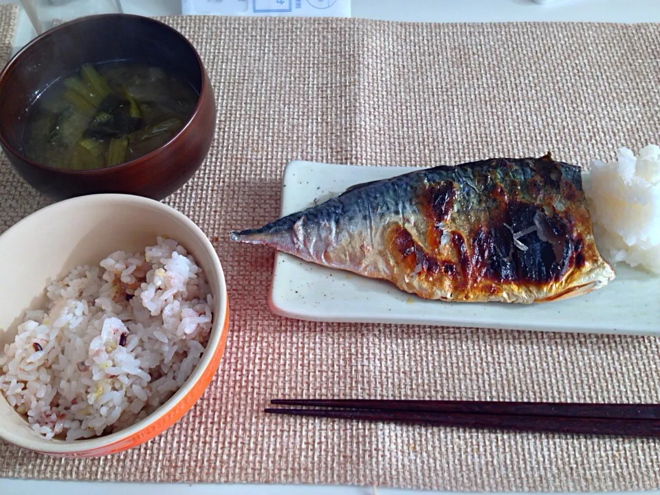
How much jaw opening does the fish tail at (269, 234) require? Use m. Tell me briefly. The physical width of the fish tail at (269, 234) comes out to 0.013m.
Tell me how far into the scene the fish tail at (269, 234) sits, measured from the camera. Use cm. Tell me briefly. The distance between the lens and the fish tail at (269, 234) is 40.1cm.
